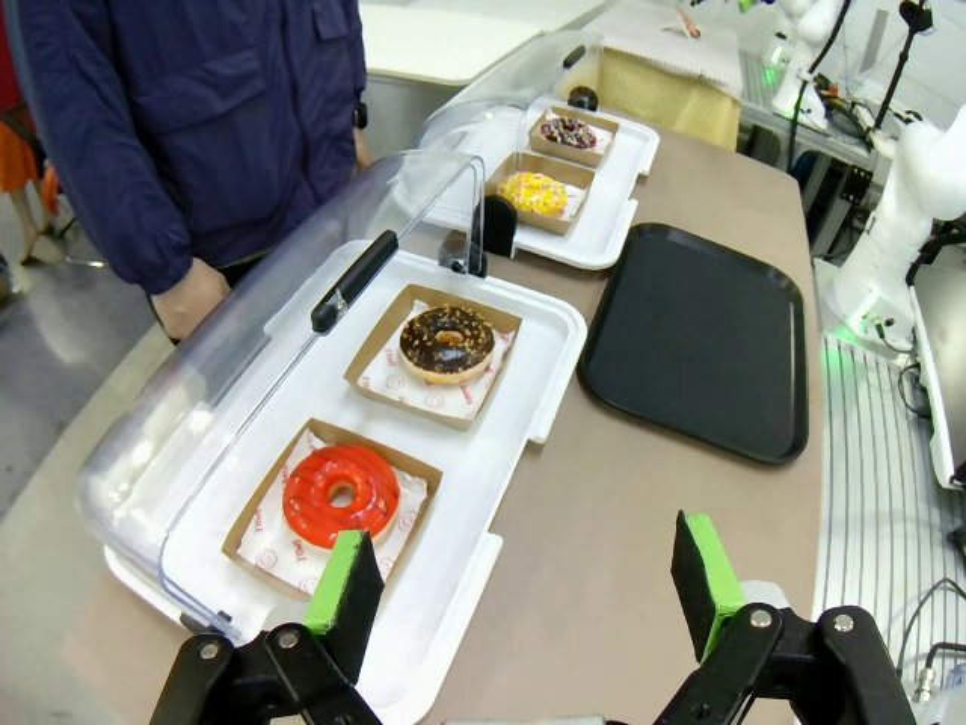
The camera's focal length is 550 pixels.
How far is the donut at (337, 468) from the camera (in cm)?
44.7
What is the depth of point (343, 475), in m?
0.428
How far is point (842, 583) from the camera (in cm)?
55.2
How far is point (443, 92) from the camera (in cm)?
111.0
